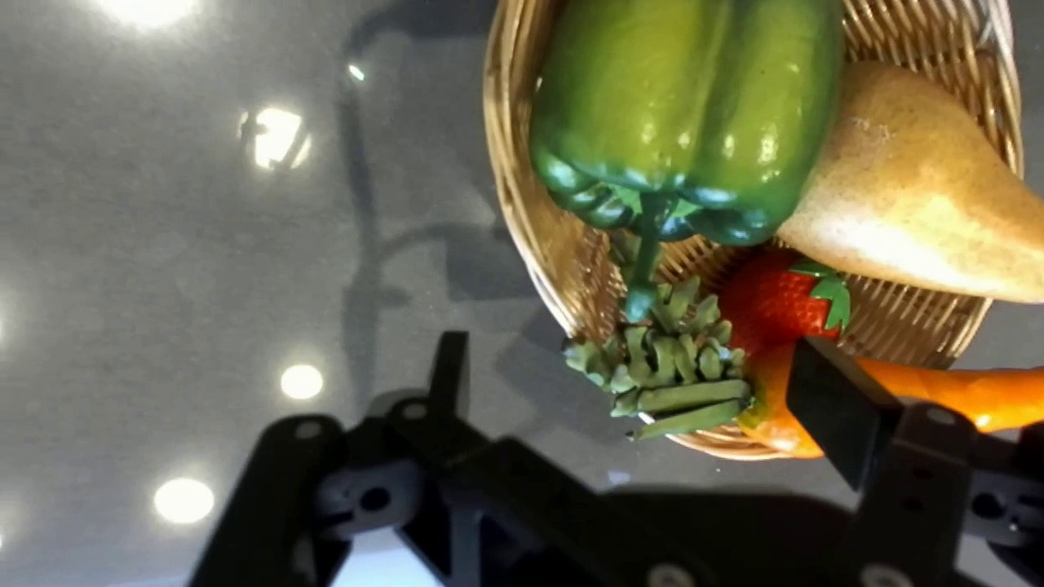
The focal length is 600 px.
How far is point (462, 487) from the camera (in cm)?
9.1
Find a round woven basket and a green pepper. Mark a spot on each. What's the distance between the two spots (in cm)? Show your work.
Round woven basket: pixel (944, 37), depth ≈ 19.0 cm
Green pepper: pixel (687, 96), depth ≈ 14.3 cm
Offset in the image plane ≈ 10.0 cm
Depth offset = 19.0 − 14.3 = 4.7 cm
Total distance = √(offset in the image plane² + depth offset²) = √(10.0² + 4.7²) = 11.0 cm
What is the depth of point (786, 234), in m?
0.206
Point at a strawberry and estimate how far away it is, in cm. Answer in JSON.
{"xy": [785, 302], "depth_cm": 22.5}
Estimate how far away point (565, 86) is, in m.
0.152
